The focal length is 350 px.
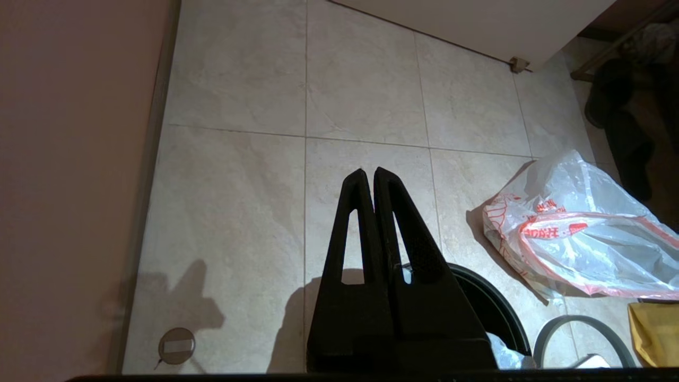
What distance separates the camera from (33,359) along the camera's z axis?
1.219 feet

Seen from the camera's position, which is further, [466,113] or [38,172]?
[466,113]

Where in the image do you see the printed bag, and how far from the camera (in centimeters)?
(578, 239), 69.2 centimeters

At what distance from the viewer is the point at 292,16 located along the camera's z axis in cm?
92.6

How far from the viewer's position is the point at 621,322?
31.39 inches

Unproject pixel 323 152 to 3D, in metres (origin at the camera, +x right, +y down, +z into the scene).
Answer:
(-0.034, -0.099, 0.800)

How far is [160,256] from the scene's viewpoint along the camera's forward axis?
64.4cm

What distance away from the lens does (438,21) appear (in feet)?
3.126

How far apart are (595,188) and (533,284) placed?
0.243m

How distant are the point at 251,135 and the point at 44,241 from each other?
456 millimetres

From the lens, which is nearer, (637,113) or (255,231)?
(255,231)

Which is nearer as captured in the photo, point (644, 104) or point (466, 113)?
point (466, 113)

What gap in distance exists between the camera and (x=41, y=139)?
368 millimetres

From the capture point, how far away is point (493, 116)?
0.944m

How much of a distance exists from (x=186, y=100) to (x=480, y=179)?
71.7 centimetres

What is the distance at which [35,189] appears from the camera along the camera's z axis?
361 mm

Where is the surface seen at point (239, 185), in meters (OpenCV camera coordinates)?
(-0.207, -0.019, 0.727)

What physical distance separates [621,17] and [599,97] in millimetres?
333
